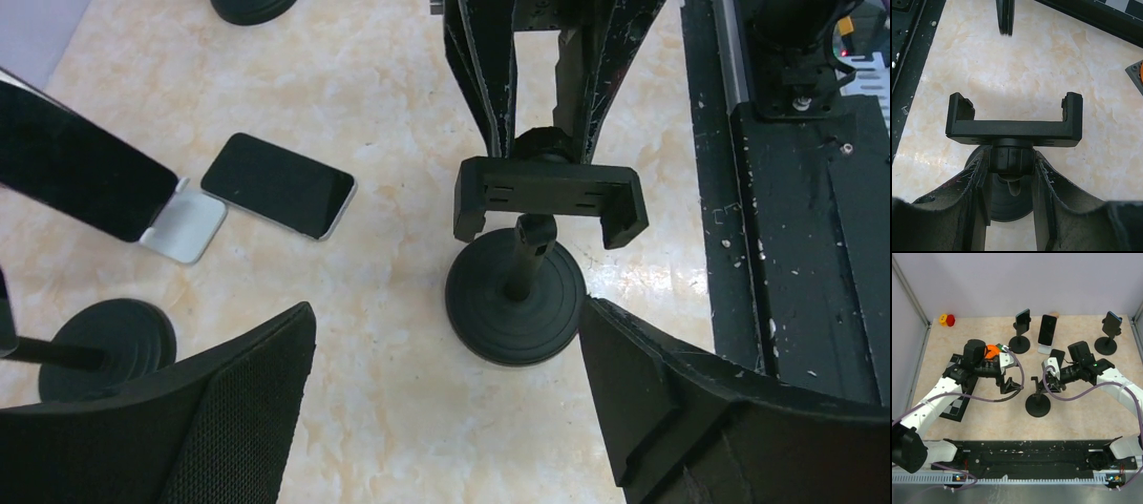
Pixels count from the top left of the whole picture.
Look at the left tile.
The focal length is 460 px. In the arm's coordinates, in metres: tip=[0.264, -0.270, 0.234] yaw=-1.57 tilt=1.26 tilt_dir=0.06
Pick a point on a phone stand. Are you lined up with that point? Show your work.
Phone stand: pixel (546, 200)
Going straight down, the gripper lands at: (498, 384)
Offset right in the image ≈ 0.035 m
Offset up in the image ≈ 0.050 m
Image right, in the arm's axes = (cos(yaw), sin(yaw)) = (cos(-1.57), sin(-1.57)) = (0.001, -1.000)
Image up, in the arm's axes = (-sin(yaw), cos(yaw)) = (1.000, 0.001)
Move = offset right × image right + offset up × image up = 0.035 × (0.001, -1.000) + 0.050 × (1.000, 0.001) = (0.050, -0.035) m
Target = tip + move = (0.264, -0.270) + (0.050, -0.035) = (0.314, -0.305) m
Distance to move = √(0.050² + (-0.035)²) = 0.061 m
Lined up (within 0.02 m)? 0.061 ≥ 0.02, so no
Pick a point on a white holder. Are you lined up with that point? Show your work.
White holder: pixel (187, 226)
Going straight down, the gripper lands at: (498, 384)
Offset right in the image ≈ -0.284 m
Offset up in the image ≈ 0.142 m
Image right, in the arm's axes = (cos(yaw), sin(yaw)) = (cos(-1.57), sin(-1.57)) = (0.001, -1.000)
Image up, in the arm's axes = (-sin(yaw), cos(yaw)) = (1.000, 0.001)
Move = offset right × image right + offset up × image up = -0.284 × (0.001, -1.000) + 0.142 × (1.000, 0.001) = (0.142, 0.284) m
Target = tip + move = (0.264, -0.270) + (0.142, 0.284) = (0.406, 0.014) m
Distance to move = √(0.142² + 0.284²) = 0.318 m
Lined up (within 0.02 m)? 0.318 ≥ 0.02, so no
